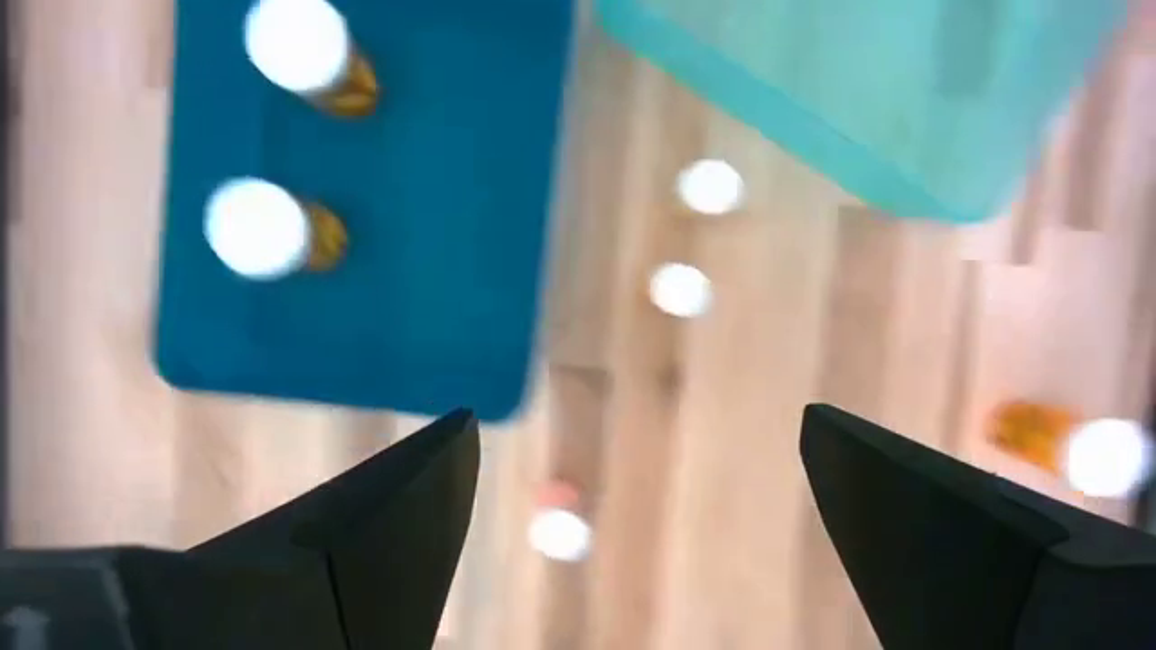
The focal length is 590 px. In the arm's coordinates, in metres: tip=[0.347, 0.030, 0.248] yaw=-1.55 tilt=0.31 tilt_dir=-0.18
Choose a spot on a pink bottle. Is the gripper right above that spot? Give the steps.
Pink bottle: at (562, 531)
Spot straight below the gripper: (573, 343)
Gap right in the image ≈ -0.009 m
Gap up in the image ≈ -0.103 m
Image right, in the arm's axes = (cos(yaw), sin(yaw)) = (cos(-1.55), sin(-1.55)) = (0.021, -1.000)
Image up, in the arm's axes = (-sin(yaw), cos(yaw)) = (1.000, 0.021)
Move = gap right × image right + gap up × image up = -0.009 × (0.021, -1.000) + (-0.103) × (1.000, 0.021) = (-0.103, 0.007) m
New position = tip + move = (0.347, 0.030) + (-0.103, 0.007) = (0.244, 0.037) m
Length of the move = √((-0.103)² + 0.007²) = 0.103 m
Lined up (within 0.02 m)? 0.103 ≥ 0.02, so no
